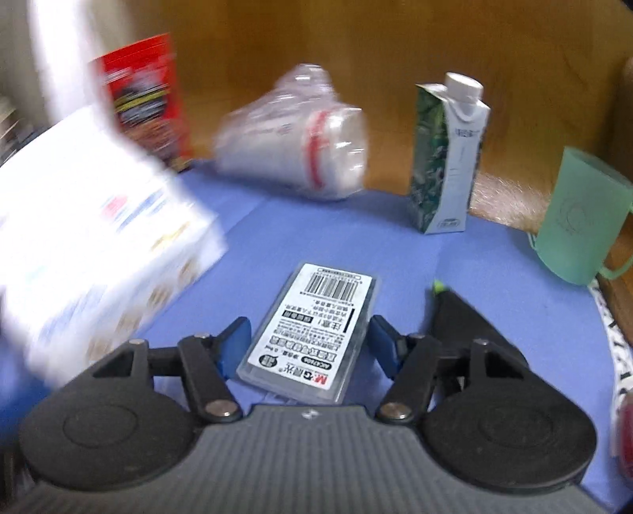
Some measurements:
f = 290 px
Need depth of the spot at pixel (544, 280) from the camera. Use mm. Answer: 171 millimeters
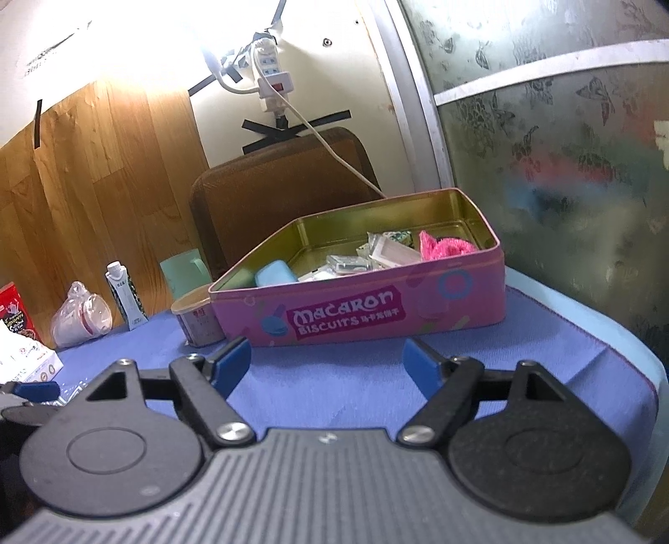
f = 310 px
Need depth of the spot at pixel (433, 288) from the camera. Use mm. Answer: 230 millimeters
